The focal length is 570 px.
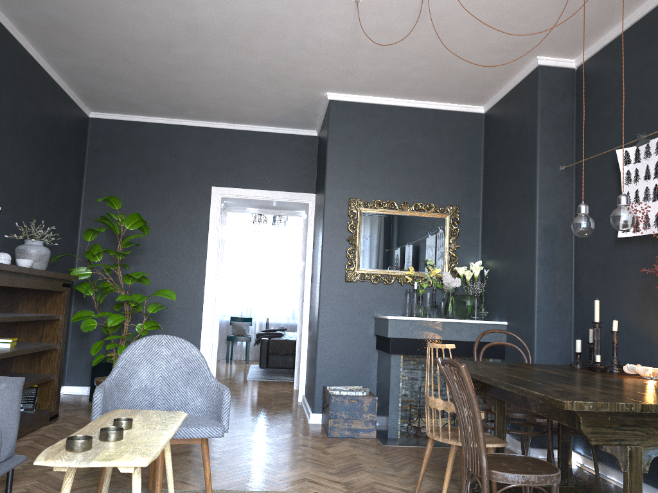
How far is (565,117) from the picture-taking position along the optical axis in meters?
4.36

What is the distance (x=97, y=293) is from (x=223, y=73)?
2.72 m

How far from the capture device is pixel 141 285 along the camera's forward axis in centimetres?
608

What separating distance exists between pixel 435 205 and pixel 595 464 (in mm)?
2562

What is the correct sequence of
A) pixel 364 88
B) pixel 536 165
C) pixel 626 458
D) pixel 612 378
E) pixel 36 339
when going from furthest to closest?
pixel 364 88
pixel 36 339
pixel 536 165
pixel 612 378
pixel 626 458

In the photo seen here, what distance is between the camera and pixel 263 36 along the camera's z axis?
425 centimetres

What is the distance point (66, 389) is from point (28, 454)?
248 cm

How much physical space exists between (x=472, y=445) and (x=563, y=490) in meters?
1.38

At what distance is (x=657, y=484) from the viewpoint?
323cm

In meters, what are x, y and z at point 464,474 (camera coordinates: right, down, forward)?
(0.58, 0.93, 2.41)

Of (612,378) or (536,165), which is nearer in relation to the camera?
(612,378)

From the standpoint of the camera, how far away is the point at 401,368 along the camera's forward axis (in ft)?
15.1

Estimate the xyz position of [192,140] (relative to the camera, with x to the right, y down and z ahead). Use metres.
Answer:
(-1.51, -1.27, 6.28)

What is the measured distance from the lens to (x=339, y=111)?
5.31 m

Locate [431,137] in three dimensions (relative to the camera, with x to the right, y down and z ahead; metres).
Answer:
(0.97, -1.12, 5.39)

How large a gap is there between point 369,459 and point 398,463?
0.20m

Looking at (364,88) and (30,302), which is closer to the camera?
(30,302)

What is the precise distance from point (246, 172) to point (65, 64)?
2.07 m

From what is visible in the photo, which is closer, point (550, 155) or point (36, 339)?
point (550, 155)

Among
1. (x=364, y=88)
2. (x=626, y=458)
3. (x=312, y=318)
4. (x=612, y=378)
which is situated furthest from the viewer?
(x=312, y=318)

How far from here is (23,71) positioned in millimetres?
4539

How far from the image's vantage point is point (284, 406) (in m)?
5.81

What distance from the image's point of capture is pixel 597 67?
4.10 meters
